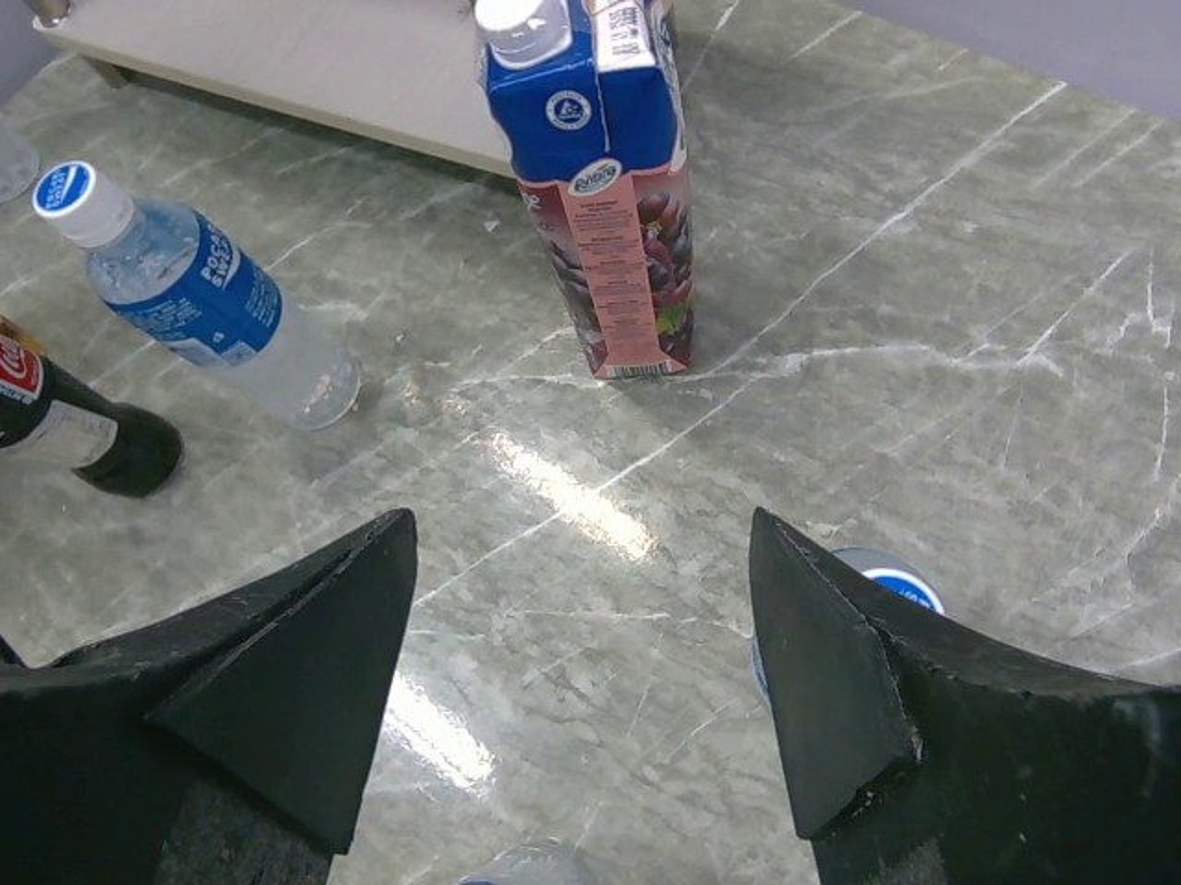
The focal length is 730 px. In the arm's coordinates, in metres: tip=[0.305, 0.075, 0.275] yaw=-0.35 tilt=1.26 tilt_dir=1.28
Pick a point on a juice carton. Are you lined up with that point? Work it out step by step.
Juice carton: pixel (580, 74)
Spot straight below the gripper: (681, 653)
Error right in the picture ≈ -0.011 m
Error up in the picture ≈ 0.171 m
Picture right, in the arm's axes = (cos(yaw), sin(yaw)) = (cos(-0.35), sin(-0.35)) = (0.939, -0.343)
Picture up, in the arm's axes = (-sin(yaw), cos(yaw)) = (0.343, 0.939)
Move = error right × picture right + error up × picture up = -0.011 × (0.939, -0.343) + 0.171 × (0.343, 0.939) = (0.048, 0.164) m
Goal = tip + move = (0.305, 0.075) + (0.048, 0.164) = (0.353, 0.239) m
Distance to move = √(0.048² + 0.164²) = 0.171 m
Lined up (within 0.02 m)? 0.171 ≥ 0.02, so no
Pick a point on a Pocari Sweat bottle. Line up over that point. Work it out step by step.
Pocari Sweat bottle: pixel (161, 266)
Spot straight below the gripper: (681, 653)
Error right in the picture ≈ -0.220 m
Error up in the picture ≈ 0.157 m
Picture right, in the arm's axes = (cos(yaw), sin(yaw)) = (cos(-0.35), sin(-0.35)) = (0.939, -0.343)
Picture up, in the arm's axes = (-sin(yaw), cos(yaw)) = (0.343, 0.939)
Move = error right × picture right + error up × picture up = -0.220 × (0.939, -0.343) + 0.157 × (0.343, 0.939) = (-0.153, 0.223) m
Goal = tip + move = (0.305, 0.075) + (-0.153, 0.223) = (0.152, 0.298) m
Distance to move = √((-0.153)² + 0.223²) = 0.270 m
Lined up before the move (within 0.02 m)? 0.270 ≥ 0.02, so no
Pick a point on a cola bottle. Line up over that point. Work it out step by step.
Cola bottle: pixel (117, 447)
Spot straight below the gripper: (681, 653)
Error right in the picture ≈ -0.343 m
Error up in the picture ≈ 0.121 m
Picture right, in the arm's axes = (cos(yaw), sin(yaw)) = (cos(-0.35), sin(-0.35)) = (0.939, -0.343)
Picture up, in the arm's axes = (-sin(yaw), cos(yaw)) = (0.343, 0.939)
Move = error right × picture right + error up × picture up = -0.343 × (0.939, -0.343) + 0.121 × (0.343, 0.939) = (-0.281, 0.231) m
Goal = tip + move = (0.305, 0.075) + (-0.281, 0.231) = (0.024, 0.306) m
Distance to move = √((-0.281)² + 0.231²) = 0.364 m
Lined up before the move (within 0.02 m)? 0.364 ≥ 0.02, so no
